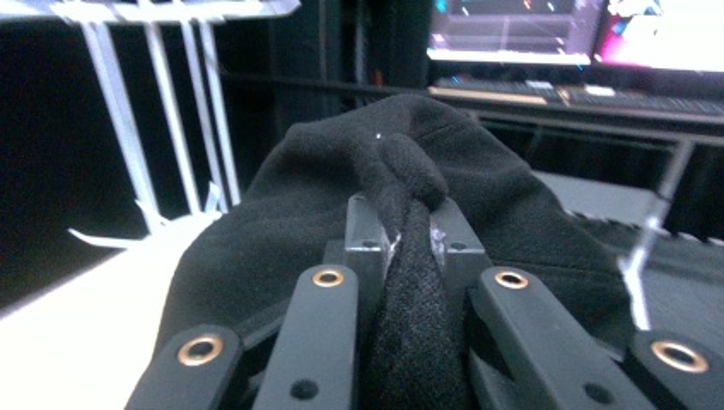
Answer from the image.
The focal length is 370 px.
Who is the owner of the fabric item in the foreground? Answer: The photo does not show who owns the fabric item.
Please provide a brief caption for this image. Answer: Robotic gripper holding dark fabric
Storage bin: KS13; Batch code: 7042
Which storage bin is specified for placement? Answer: KS13
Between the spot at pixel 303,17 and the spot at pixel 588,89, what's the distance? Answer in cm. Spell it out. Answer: one hundred seven centimetres
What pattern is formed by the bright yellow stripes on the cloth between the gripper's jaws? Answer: The cloth has no bright yellow stripes, as it is plain and dark.
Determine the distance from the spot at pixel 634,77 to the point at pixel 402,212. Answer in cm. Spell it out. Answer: one hundred fifty-nine centimetres
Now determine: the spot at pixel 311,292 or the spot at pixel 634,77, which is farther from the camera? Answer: the spot at pixel 634,77
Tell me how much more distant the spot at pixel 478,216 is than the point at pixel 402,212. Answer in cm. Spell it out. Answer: four centimetres
